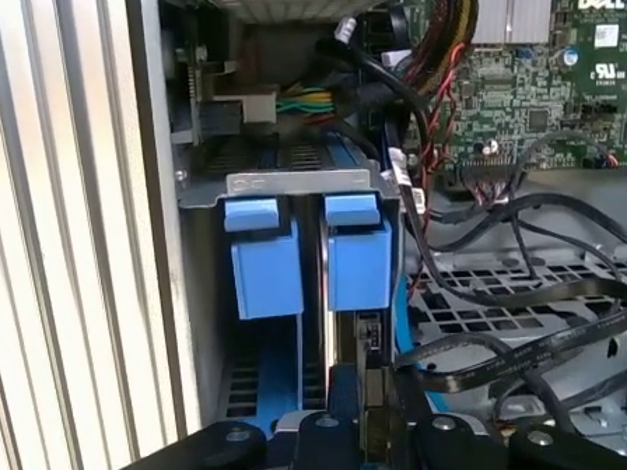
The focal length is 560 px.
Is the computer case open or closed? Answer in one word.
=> Open
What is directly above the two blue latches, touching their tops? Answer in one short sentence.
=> A grey metal bracket is directly above the two blue latches.
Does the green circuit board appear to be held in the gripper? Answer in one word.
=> No
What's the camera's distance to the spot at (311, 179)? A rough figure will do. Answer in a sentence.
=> In camera coordinates, the spot at (311, 179) has a depth of 17 cm.
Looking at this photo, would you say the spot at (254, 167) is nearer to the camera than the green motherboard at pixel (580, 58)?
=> yes
